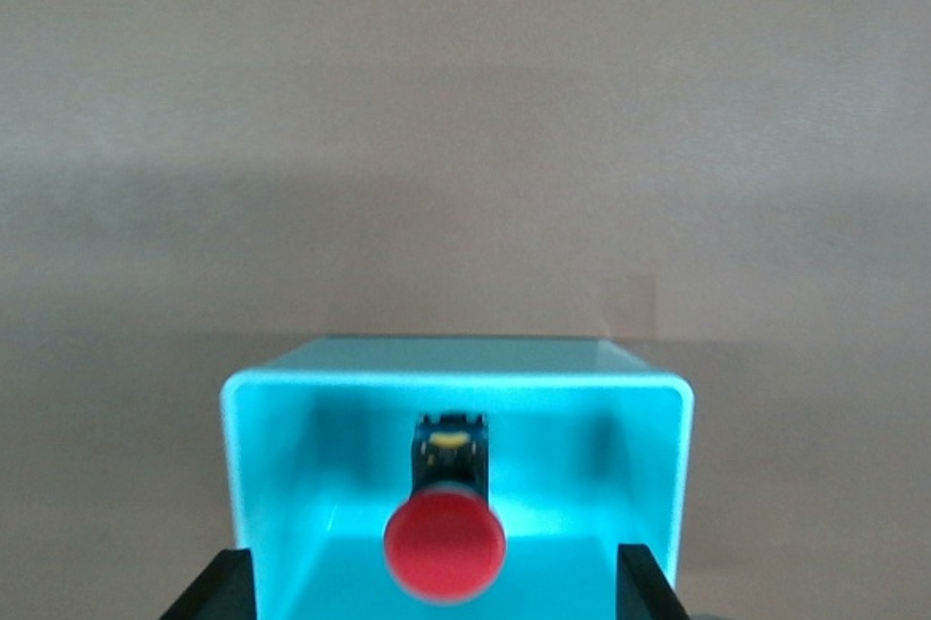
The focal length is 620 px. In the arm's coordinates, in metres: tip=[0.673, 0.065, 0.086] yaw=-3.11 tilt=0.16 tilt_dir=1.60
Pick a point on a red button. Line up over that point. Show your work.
Red button: pixel (443, 536)
Spot straight below the gripper: (442, 525)
Error right in the picture ≈ 0.000 m
Error up in the picture ≈ -0.004 m
Picture right, in the arm's axes = (cos(yaw), sin(yaw)) = (cos(-3.11), sin(-3.11)) = (-1.000, -0.032)
Picture up, in the arm's axes = (-sin(yaw), cos(yaw)) = (0.032, -1.000)
Move = error right × picture right + error up × picture up = 0.000 × (-1.000, -0.032) + (-0.004) × (0.032, -1.000) = (0.000, 0.004) m
New position = tip + move = (0.673, 0.065) + (0.000, 0.004) = (0.673, 0.069) m
Length of the move = √(0.000² + 0.004²) = 0.004 m
Lined up to begin with (within 0.02 m)? 0.004 < 0.02, so yes
